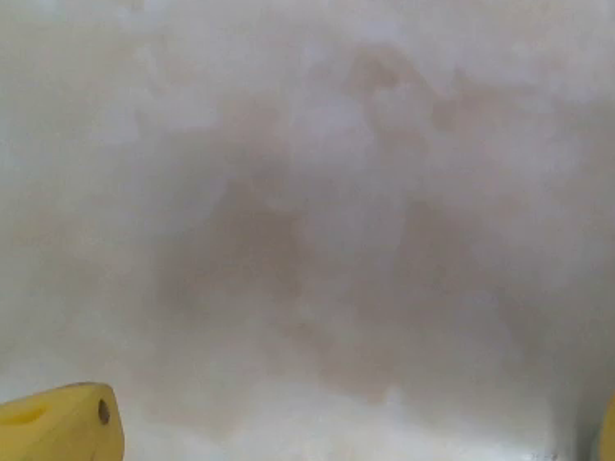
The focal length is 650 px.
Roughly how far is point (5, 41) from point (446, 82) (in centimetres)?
11.3

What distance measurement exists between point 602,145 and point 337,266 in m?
0.09

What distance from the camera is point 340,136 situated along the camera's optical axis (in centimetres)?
16.9

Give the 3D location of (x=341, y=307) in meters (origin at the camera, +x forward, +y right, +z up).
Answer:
(0.165, 0.009, -0.019)

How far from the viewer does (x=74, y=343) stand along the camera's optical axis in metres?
0.16

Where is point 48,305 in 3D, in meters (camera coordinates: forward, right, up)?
(0.156, -0.060, -0.017)

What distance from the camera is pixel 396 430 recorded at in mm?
164

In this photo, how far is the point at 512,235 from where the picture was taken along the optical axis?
17.2 cm

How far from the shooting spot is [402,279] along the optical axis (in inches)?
6.58

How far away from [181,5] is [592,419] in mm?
154

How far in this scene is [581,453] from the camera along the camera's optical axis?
0.17 metres

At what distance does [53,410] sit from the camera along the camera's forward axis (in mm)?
85

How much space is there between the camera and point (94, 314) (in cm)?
15.7

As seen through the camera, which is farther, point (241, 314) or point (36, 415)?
point (241, 314)

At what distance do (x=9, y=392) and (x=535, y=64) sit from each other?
15.9 cm

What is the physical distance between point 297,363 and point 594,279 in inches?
3.33

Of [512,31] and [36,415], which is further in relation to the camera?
[512,31]

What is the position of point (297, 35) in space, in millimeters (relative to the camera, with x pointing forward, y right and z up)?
(170, -3, 52)

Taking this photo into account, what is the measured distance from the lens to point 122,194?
0.16 meters

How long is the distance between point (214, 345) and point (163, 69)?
7.0 centimetres
